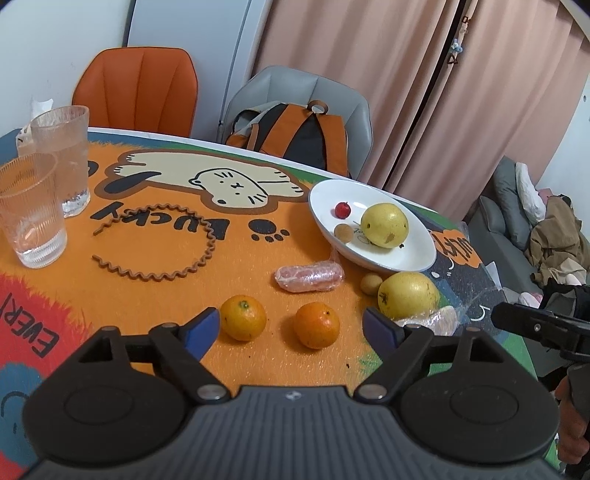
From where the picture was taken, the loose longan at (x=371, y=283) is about 30 cm away.
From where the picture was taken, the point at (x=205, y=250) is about 29 cm away.
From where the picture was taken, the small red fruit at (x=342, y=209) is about 40 cm away.
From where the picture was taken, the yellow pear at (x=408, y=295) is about 26 cm away.
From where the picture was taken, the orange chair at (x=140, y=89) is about 78 cm away.
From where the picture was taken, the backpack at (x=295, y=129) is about 74 cm away.
